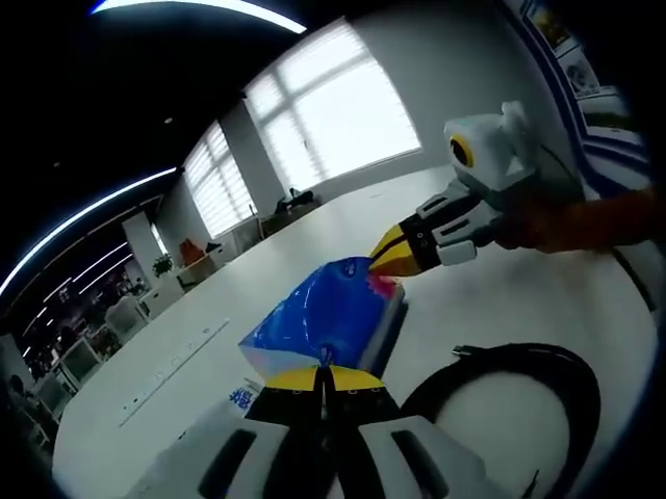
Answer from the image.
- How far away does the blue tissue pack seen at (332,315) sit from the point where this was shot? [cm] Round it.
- 16 cm.
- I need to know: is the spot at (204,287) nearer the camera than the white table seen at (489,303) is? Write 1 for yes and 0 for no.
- 0
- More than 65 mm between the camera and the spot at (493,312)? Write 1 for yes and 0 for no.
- 1
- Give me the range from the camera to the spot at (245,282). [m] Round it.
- 0.57 m.
